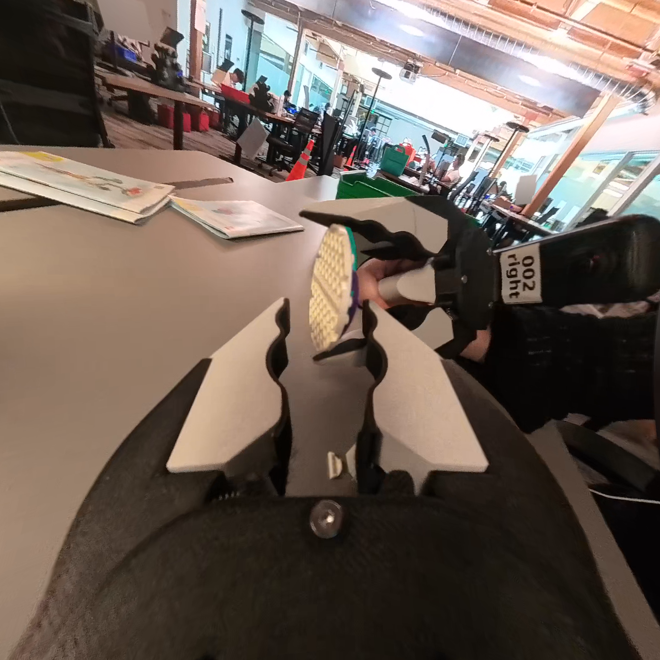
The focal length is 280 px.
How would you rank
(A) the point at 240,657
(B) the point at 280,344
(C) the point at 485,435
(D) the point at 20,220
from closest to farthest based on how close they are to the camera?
(A) the point at 240,657 → (C) the point at 485,435 → (B) the point at 280,344 → (D) the point at 20,220

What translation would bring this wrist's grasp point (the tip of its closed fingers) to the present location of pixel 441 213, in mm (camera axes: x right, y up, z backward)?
(70, 58, -23)

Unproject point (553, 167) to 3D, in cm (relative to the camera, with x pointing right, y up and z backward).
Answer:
(376.5, 273.9, -466.9)

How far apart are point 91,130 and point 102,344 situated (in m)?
2.205

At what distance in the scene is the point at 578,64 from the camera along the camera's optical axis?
3911mm

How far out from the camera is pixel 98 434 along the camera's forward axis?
0.145 metres

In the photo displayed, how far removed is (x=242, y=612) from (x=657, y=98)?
274.63 inches

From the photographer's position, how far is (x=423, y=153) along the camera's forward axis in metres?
4.834

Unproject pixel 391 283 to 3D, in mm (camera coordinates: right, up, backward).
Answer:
(46, 35, -207)

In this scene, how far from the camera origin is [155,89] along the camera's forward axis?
2212 millimetres

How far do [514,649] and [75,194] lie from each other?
1.530 feet

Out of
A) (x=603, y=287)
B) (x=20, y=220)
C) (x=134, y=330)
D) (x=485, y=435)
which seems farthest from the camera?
(x=20, y=220)

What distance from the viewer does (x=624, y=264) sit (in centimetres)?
14.0

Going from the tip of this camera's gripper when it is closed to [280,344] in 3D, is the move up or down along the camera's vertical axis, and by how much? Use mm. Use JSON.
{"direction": "down", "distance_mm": 20}

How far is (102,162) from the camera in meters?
0.436

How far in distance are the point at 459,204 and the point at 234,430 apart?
571.7 centimetres

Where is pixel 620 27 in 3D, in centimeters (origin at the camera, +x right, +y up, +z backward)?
(391.7, 407.4, -373.2)

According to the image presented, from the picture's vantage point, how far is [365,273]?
224 mm

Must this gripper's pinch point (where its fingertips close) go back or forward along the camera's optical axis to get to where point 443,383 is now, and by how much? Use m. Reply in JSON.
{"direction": "back", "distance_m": 0.068}

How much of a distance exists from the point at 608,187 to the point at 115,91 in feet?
27.062

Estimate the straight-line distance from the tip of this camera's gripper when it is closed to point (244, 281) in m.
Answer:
0.184

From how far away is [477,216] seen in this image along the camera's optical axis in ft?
15.535

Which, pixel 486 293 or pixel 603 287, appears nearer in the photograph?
pixel 603 287

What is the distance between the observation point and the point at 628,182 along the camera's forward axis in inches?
168.80

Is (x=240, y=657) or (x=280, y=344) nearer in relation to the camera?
(x=240, y=657)

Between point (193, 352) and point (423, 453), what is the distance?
0.189 meters

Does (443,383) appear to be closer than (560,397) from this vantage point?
Yes
